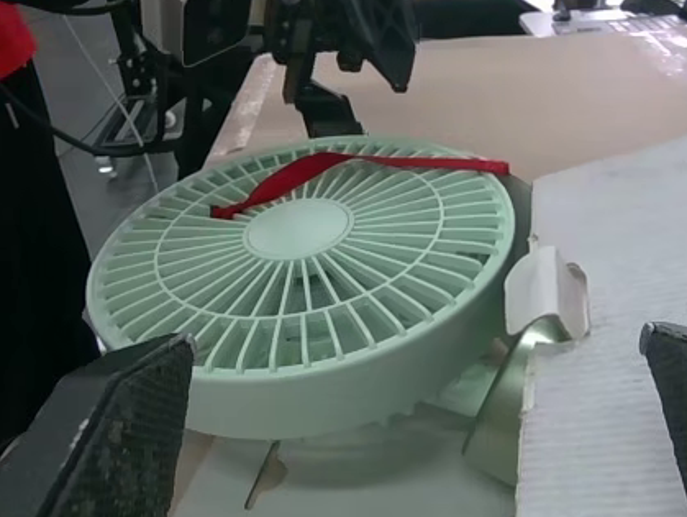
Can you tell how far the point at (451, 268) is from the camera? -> 19.1 centimeters.
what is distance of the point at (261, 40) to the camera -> 29.7 centimeters.
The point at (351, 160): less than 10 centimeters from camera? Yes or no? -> No.
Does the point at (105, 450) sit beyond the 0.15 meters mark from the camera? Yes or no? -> No.
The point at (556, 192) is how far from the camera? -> 19.7 centimeters.
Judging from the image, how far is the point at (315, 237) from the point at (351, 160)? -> 5.3 centimeters.
